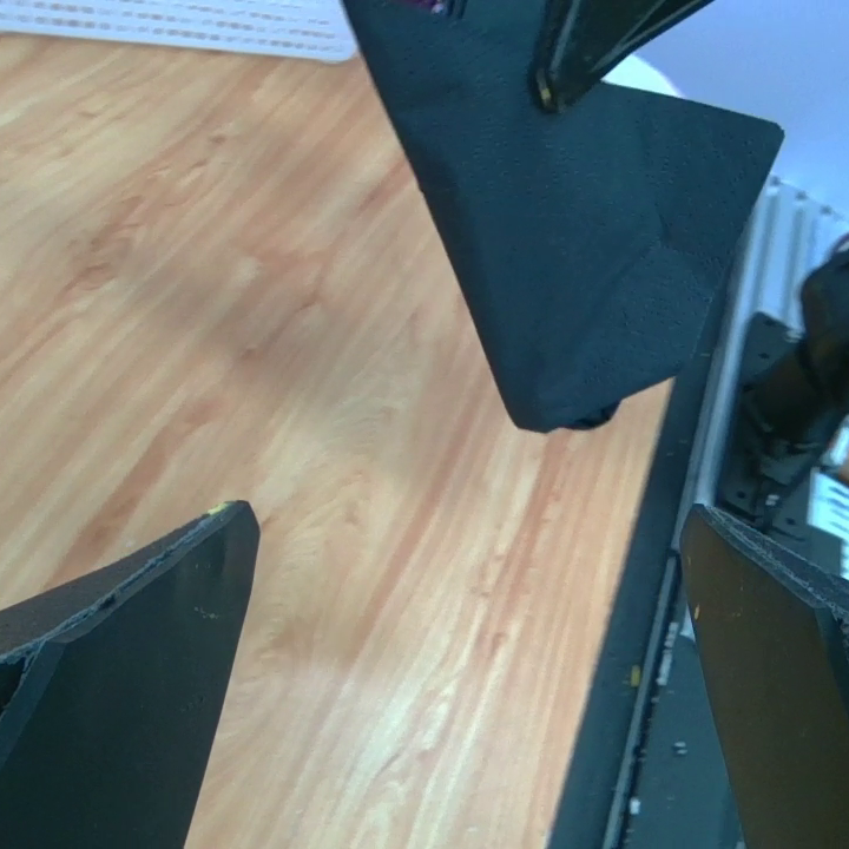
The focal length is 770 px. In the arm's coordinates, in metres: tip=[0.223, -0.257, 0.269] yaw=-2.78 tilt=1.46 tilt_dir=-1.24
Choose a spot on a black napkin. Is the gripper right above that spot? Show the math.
Black napkin: at (588, 198)
Where the gripper would land: (313, 761)
Error right in the image ≈ 0.033 m
Error up in the image ≈ 0.103 m
Image right, in the arm's axes = (cos(yaw), sin(yaw)) = (cos(-2.78), sin(-2.78)) = (-0.935, -0.354)
Image up, in the arm's axes = (-sin(yaw), cos(yaw)) = (0.354, -0.935)
Move = error right × image right + error up × image up = 0.033 × (-0.935, -0.354) + 0.103 × (0.354, -0.935) = (0.006, -0.108) m
Target = tip + move = (0.223, -0.257) + (0.006, -0.108) = (0.229, -0.365) m
Distance to move = √(0.006² + (-0.108)²) = 0.108 m
Lined up (within 0.02 m)? 0.108 ≥ 0.02, so no
